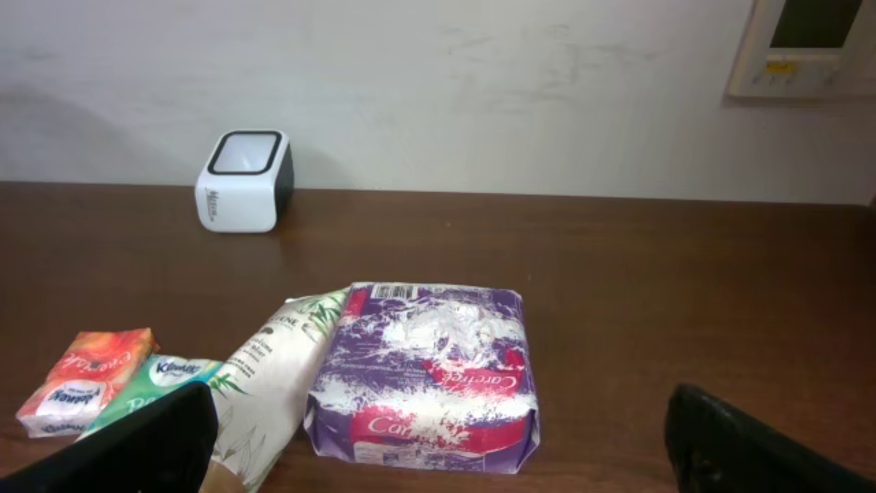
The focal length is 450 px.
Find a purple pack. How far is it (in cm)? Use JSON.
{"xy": [424, 404], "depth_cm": 23.9}
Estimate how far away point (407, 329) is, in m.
0.28
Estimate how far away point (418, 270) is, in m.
0.46
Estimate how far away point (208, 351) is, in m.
0.35
